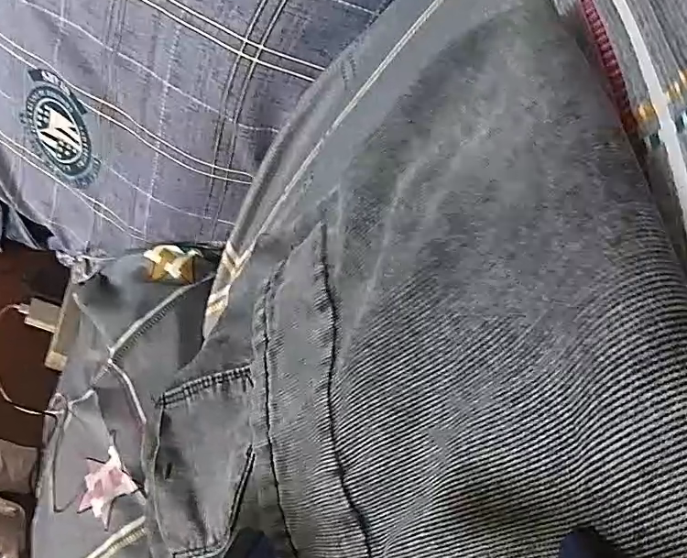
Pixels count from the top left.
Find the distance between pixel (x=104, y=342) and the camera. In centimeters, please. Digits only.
56.6
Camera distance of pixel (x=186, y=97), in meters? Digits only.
0.512
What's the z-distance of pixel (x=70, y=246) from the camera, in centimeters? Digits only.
74.0
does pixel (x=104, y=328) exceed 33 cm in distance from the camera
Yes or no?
yes
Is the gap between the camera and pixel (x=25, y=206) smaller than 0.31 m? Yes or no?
no
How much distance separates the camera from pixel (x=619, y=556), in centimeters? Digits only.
8.0
